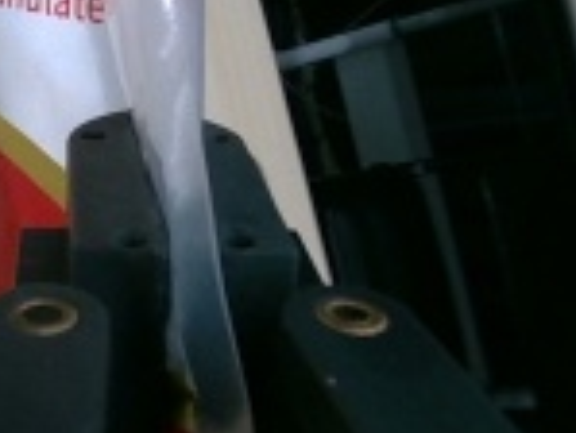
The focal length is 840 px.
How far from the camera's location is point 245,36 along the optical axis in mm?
558

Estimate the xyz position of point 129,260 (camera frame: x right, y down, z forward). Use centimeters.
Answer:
(-1.5, 0.4, 7.9)

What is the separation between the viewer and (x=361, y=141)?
1827 millimetres

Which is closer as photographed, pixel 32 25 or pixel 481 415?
pixel 481 415

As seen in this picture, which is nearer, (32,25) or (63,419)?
(63,419)

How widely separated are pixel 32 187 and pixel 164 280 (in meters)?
0.049

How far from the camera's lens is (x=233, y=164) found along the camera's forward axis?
0.095 metres

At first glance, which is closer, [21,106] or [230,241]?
[230,241]

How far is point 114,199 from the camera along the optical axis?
86 mm

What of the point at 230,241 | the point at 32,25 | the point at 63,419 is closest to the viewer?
the point at 63,419

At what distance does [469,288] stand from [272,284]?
1.502 metres

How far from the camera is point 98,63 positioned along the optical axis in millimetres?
104

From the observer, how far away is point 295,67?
71.87 inches

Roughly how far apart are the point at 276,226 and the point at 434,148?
1846mm

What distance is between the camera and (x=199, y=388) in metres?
0.081

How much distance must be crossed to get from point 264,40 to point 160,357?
1.710ft

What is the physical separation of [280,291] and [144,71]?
2.6 centimetres

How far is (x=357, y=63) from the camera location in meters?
1.804

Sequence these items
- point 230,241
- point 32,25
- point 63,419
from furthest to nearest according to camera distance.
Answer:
point 32,25 > point 230,241 > point 63,419

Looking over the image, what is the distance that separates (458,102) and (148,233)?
5.966 ft

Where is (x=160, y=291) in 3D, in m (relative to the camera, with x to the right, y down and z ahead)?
(-0.012, 0.007, 0.080)

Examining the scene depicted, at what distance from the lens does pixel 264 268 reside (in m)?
0.081

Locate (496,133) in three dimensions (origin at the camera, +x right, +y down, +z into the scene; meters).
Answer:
(0.407, -0.174, 1.848)
